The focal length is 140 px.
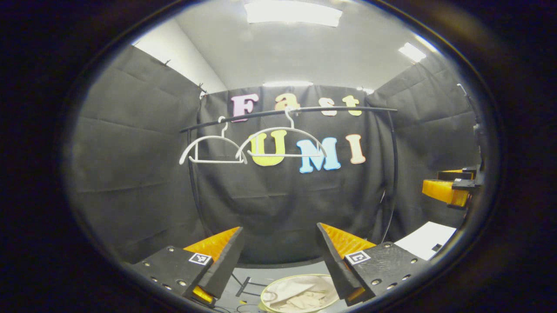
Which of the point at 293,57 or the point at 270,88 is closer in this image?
the point at 270,88

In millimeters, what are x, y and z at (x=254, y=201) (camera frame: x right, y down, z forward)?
(-175, 356, 966)

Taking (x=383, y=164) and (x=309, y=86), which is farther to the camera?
(x=309, y=86)

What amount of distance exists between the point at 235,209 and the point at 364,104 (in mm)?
1601

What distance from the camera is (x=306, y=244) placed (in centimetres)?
92.6

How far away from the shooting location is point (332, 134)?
110.3 cm

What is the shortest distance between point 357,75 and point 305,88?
1931 millimetres

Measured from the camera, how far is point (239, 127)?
1.17 meters

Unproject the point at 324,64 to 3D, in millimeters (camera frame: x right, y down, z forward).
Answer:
(886, -2048, 1954)

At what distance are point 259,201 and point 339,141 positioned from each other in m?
0.84

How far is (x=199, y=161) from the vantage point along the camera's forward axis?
0.36 m

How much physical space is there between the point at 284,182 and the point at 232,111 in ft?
2.90

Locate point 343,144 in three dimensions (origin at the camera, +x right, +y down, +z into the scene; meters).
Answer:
(0.543, -0.134, 1.064)

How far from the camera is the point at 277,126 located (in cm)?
115.1

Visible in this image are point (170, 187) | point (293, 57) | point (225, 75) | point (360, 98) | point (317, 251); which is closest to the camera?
point (170, 187)

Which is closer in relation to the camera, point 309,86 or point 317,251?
point 317,251

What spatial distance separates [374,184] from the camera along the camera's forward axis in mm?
948

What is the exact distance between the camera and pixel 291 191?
39.01 inches

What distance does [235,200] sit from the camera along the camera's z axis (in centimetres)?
96.2

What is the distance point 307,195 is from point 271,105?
943 mm

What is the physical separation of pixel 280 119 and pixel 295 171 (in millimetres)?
520

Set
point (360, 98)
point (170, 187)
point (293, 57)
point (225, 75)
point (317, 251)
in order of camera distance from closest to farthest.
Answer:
point (170, 187) < point (317, 251) < point (360, 98) < point (293, 57) < point (225, 75)

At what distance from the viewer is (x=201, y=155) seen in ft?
3.36
